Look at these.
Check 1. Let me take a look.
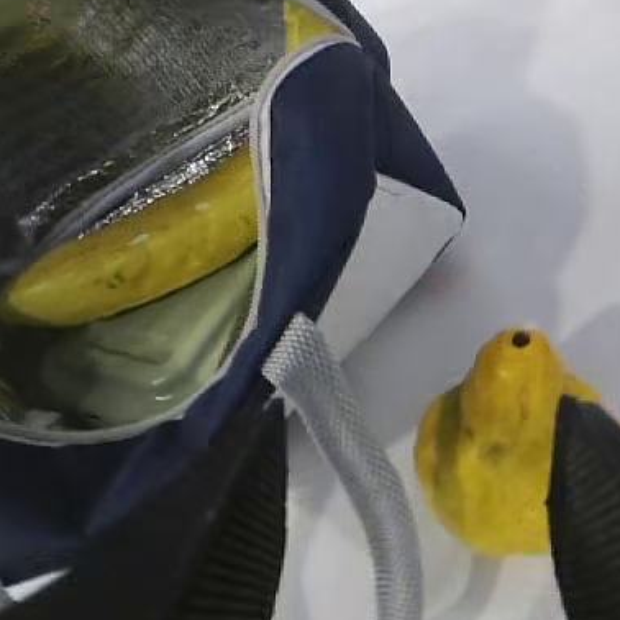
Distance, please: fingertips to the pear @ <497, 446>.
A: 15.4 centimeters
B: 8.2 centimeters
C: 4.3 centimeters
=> A: 15.4 centimeters
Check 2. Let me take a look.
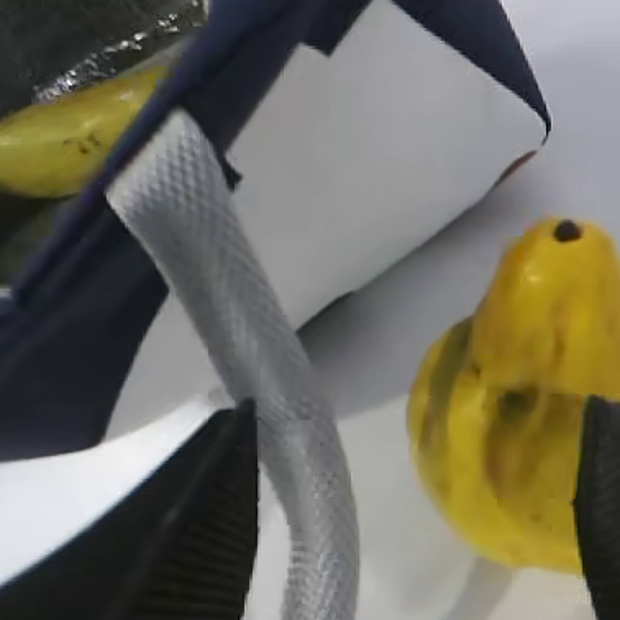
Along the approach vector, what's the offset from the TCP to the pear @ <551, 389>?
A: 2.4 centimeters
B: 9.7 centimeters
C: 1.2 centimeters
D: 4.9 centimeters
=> D: 4.9 centimeters
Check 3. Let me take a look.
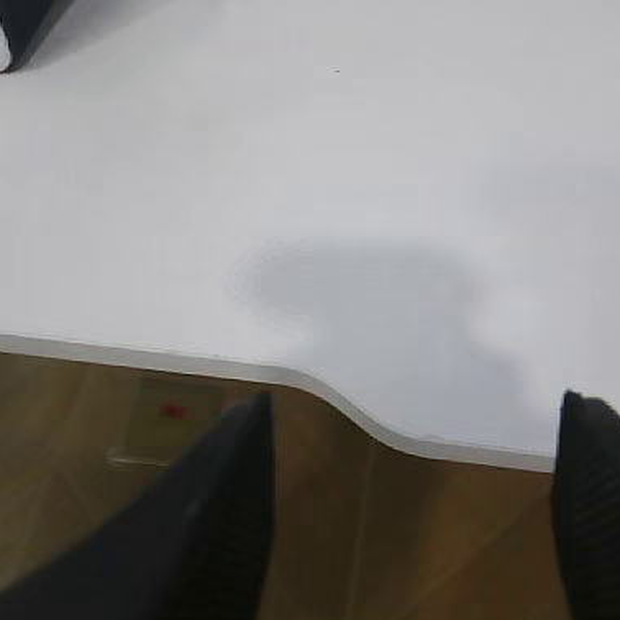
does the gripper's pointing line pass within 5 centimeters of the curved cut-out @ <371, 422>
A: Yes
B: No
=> B: No
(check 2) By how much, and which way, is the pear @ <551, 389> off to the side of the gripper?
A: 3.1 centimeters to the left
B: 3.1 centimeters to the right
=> B: 3.1 centimeters to the right
